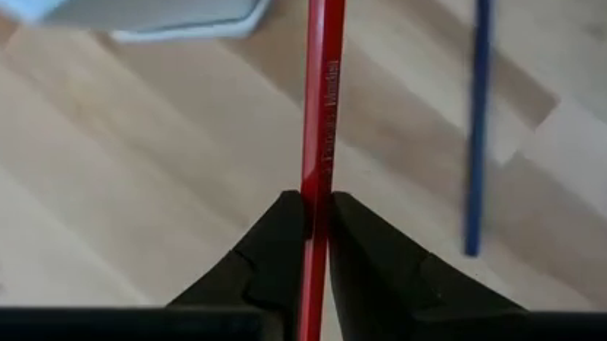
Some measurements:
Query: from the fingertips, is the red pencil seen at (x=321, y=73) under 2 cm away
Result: no
